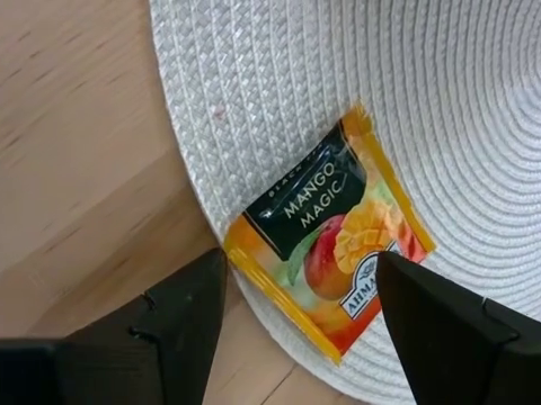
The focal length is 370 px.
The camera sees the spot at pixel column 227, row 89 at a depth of 10.9 centimeters.
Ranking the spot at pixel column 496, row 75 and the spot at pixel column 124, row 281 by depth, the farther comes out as the spot at pixel column 496, row 75.
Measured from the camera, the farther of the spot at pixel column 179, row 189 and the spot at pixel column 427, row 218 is the spot at pixel column 427, row 218.
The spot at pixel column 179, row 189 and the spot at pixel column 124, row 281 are 3.1 centimeters apart.
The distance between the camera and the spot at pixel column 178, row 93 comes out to 10.3 centimeters.
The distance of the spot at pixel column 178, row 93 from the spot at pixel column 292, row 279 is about 6.8 centimeters.
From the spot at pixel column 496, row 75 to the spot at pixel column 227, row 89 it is 13.2 centimeters.
